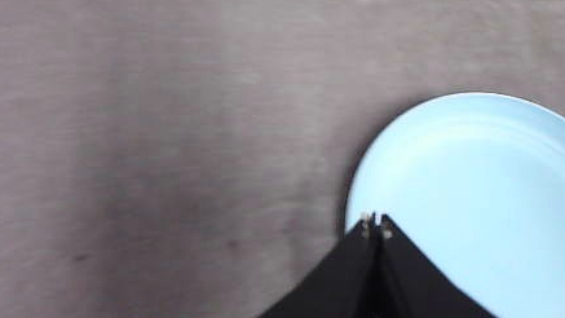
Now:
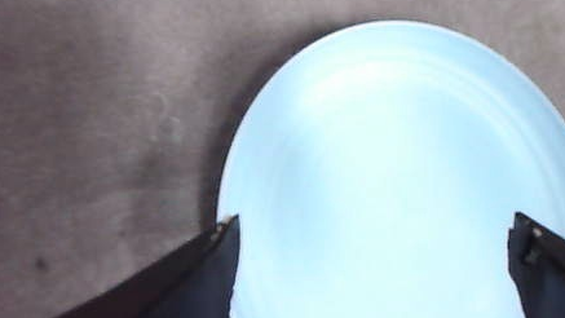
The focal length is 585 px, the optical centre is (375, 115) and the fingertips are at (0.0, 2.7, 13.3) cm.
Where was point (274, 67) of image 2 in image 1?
[386, 124]
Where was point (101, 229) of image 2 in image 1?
[271, 226]
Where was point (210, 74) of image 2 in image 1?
[344, 130]
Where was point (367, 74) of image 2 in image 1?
[458, 132]
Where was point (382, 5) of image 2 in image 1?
[472, 86]
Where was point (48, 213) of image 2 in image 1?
[238, 214]
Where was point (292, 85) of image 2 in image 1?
[400, 137]
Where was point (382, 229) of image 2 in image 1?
[469, 249]
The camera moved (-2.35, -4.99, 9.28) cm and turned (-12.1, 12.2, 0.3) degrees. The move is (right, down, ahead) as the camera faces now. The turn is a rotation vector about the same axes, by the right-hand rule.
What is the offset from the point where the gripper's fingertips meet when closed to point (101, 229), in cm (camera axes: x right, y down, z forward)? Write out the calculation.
Match in image 1: (271, 226)
Lens distortion: small
Corrected for the turn = (271, 226) rotated by (12.1, -12.2, -0.3) degrees = (138, 105)
Parallax in y = 105 - 229 = -124 px
Pixels from centre = 105 - 115 = -10 px
Depth = (focal length * move down - pixels from centre * move ahead) / parallax = (585 * (-4.99) - (-10) * 9.28) / (-124) = (-2919.15 - (-92.8)) / (-124) = -2826.35 / (-124) = 22.8 cm
Right of the camera = (x - centre x) * depth / focal length = (101 - 375) * 22.8 / 585 = -10.7 cm
Down from the camera = (y - centre y) * depth / focal length = (229 - 115) * 22.8 / 585 = 4.4 cm
From the fingertips = (right, down, depth) - fingertips = (-10.7, 4.4, 22.8) - (0.0, 2.7, 13.3) = (-10.7, 1.7, 9.5) cm
Between the fingers? no
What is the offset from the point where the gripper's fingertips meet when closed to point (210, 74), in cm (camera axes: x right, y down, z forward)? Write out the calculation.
Match in image 1: (344, 130)
Lens distortion: small
Corrected for the turn = (344, 130) rotated by (12.1, -12.2, -0.3) degrees = (213, 4)
Parallax in y = 4 - 74 = -70 px
Pixels from centre = 4 - 115 = -111 px
Depth = (focal length * move down - pixels from centre * move ahead) / parallax = (585 * (-4.99) - (-111) * 9.28) / (-70) = (-2919.15 - (-1030.08)) / (-70) = -1889.07 / (-70) = 27.0 cm
Right of the camera = (x - centre x) * depth / focal length = (210 - 375) * 27.0 / 585 = -7.6 cm
Down from the camera = (y - centre y) * depth / focal length = (74 - 115) * 27.0 / 585 = -1.9 cm
From the fingertips = (right, down, depth) - fingertips = (-7.6, -1.9, 27.0) - (0.0, 2.7, 13.3) = (-7.6, -4.6, 13.7) cm
Between the fingers? no
